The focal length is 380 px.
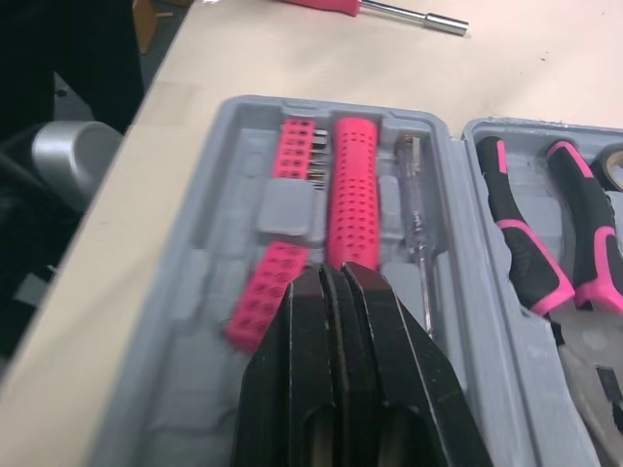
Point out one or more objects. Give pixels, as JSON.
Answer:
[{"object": "metal shaft", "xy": [409, 13]}, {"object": "thin see-through tester screwdriver", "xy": [415, 233]}]

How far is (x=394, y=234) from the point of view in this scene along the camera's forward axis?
0.166m

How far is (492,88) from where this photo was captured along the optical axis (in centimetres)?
25.9

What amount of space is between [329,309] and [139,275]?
12.0 centimetres

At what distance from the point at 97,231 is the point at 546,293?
19.3 cm

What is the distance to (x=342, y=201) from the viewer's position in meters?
0.166

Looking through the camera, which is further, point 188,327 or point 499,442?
point 188,327

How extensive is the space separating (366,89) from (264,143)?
90 mm

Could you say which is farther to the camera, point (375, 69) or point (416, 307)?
point (375, 69)

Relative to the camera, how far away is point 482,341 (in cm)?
12.9

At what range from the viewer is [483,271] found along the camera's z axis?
147 mm

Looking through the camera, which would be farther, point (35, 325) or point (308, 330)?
point (35, 325)

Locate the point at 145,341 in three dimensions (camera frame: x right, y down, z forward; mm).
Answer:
(-54, 35, 122)

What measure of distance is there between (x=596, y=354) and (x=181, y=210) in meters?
0.163

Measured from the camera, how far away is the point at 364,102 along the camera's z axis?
9.51 inches

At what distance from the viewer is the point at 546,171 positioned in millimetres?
198

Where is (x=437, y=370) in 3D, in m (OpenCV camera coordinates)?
(0.020, 0.022, 0.061)

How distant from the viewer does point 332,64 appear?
0.268 metres
